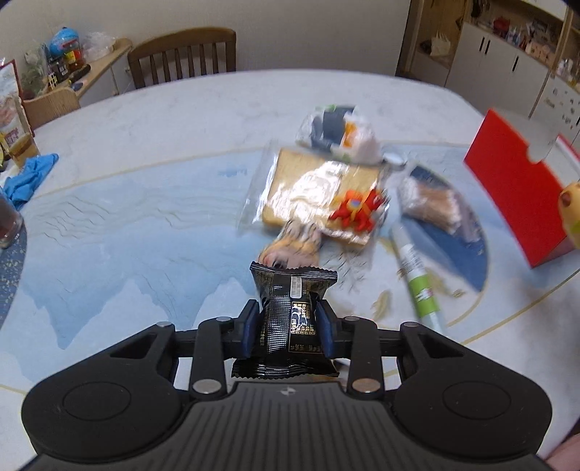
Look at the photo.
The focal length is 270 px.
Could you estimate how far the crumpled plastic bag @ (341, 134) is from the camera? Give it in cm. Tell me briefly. Estimated at 29.2 cm.
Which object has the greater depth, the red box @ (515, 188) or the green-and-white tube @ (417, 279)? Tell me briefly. Looks like the red box.
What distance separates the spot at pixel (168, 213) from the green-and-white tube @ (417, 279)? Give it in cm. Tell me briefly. Close to 25.6 cm.
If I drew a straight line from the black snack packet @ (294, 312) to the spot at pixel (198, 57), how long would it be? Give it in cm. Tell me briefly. The distance is about 117.0 cm.
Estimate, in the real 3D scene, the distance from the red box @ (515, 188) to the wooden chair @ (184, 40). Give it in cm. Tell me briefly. Roughly 115.0 cm in a straight line.
